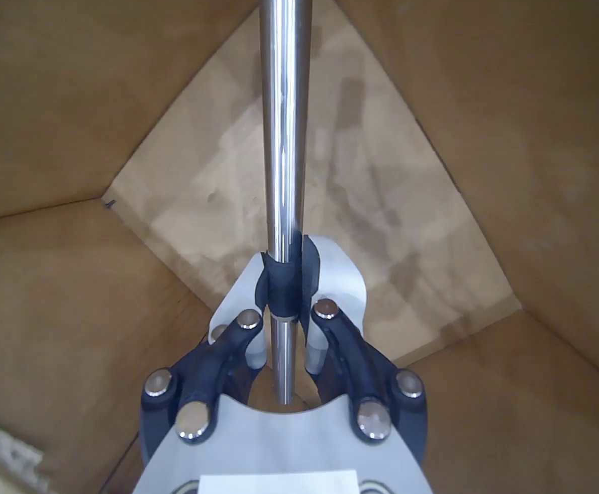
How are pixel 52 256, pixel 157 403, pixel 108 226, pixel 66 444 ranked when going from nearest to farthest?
pixel 157 403 < pixel 66 444 < pixel 52 256 < pixel 108 226

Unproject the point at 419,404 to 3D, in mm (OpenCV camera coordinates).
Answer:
(32, 42, 66)

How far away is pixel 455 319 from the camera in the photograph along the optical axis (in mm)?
203

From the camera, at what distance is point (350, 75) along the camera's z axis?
0.149 m

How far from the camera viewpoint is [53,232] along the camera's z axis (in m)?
0.159

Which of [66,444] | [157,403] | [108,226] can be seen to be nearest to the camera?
[157,403]

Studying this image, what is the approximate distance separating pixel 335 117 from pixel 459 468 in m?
0.237

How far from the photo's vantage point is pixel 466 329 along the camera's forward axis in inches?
8.08

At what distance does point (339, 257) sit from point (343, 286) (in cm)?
1.4

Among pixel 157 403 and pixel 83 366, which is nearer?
pixel 157 403

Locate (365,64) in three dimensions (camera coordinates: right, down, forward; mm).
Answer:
(43, -118, 147)

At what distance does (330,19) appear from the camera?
0.463ft

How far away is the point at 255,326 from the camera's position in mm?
83

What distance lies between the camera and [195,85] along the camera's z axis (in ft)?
0.543

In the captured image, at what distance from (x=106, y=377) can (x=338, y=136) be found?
216 mm

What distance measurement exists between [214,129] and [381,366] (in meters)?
0.178

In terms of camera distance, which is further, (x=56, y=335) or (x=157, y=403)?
(x=56, y=335)

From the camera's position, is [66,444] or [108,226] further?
[108,226]

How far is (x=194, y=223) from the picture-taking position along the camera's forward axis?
0.655ft

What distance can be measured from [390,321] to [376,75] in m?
0.188

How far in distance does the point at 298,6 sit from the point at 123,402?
21.7 centimetres

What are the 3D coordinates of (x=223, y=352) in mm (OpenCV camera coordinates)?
(-23, 32, 76)

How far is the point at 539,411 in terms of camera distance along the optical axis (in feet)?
0.458
